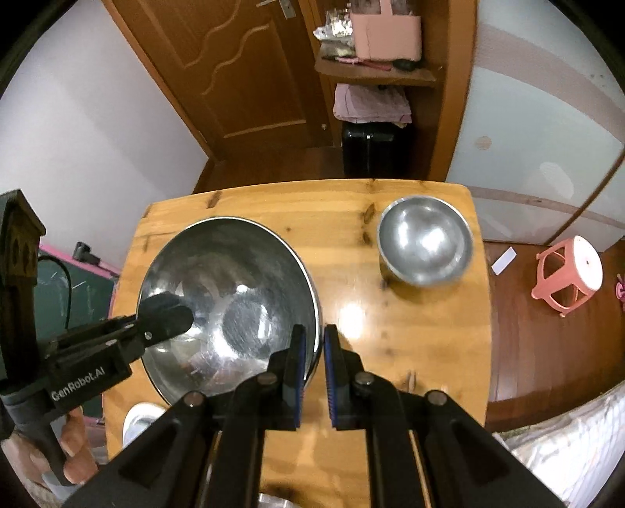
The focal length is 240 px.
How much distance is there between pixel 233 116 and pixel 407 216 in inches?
52.45

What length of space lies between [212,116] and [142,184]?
1.895 ft

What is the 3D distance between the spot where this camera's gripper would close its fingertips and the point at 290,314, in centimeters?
2.2

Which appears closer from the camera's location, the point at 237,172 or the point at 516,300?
the point at 516,300

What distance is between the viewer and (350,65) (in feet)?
1.472

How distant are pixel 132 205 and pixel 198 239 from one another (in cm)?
113.5

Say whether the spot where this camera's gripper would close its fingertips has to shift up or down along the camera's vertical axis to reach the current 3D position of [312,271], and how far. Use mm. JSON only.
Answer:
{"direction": "up", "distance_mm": 33}

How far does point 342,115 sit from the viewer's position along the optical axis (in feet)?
2.329

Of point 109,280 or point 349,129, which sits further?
point 349,129

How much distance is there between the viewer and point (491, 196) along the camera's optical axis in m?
0.641

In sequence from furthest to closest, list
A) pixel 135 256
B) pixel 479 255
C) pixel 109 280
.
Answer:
1. pixel 109 280
2. pixel 135 256
3. pixel 479 255

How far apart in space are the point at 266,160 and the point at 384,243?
137.2 centimetres

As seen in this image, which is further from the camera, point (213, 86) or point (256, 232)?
point (213, 86)

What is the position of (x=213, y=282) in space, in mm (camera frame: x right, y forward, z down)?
(-68, 153, 9)

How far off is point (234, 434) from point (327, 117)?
1388mm

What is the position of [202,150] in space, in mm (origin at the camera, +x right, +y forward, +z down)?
(-750, 1344, -802)

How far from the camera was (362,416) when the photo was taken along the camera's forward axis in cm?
6.4

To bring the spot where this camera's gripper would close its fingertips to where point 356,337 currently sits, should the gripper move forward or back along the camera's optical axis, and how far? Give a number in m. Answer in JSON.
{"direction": "forward", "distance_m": 0.139}

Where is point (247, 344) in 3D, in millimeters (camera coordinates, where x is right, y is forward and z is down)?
(-45, 153, 51)

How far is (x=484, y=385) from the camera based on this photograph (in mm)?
207

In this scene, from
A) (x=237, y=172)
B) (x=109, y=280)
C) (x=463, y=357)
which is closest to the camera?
(x=463, y=357)

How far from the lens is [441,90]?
1.183ft

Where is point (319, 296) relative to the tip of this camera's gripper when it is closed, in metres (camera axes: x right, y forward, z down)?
(0.007, 0.167, -0.002)

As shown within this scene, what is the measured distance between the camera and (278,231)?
34.5 cm

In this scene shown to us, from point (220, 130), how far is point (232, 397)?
1.570 m

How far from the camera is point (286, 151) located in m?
1.378

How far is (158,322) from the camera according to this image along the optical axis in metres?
0.123
